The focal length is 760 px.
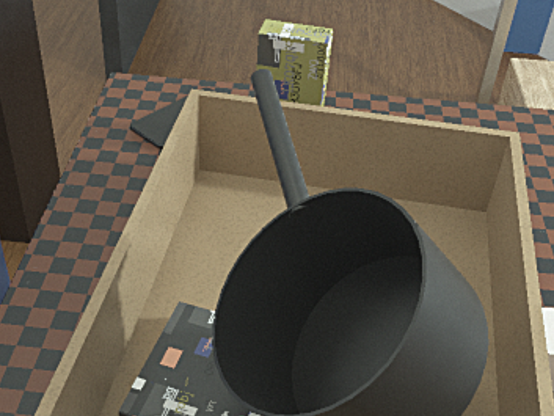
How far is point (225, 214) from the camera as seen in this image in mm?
955

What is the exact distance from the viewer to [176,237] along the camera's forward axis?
91.7 cm

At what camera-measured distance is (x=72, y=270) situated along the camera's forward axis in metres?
0.870

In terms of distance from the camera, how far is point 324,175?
3.257 ft

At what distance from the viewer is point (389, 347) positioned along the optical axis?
0.671m

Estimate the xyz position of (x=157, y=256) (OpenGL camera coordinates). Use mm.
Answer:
(-135, -55, -860)

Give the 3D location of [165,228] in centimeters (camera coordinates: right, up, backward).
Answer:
(-12.9, -2.4, -87.7)

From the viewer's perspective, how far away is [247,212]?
960mm

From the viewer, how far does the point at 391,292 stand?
701 millimetres

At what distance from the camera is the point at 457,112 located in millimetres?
1172

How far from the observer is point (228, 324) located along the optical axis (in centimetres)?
66.6

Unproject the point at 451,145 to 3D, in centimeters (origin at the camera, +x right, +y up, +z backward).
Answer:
(21.0, 7.5, -93.3)
